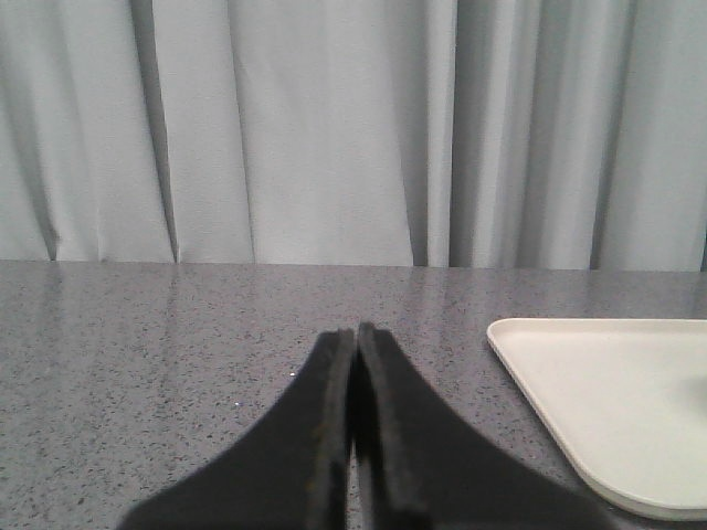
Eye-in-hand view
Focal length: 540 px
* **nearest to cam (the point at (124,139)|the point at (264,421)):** the point at (264,421)
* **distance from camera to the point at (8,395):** 34 cm
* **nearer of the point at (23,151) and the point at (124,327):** the point at (124,327)
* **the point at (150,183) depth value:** 61 cm
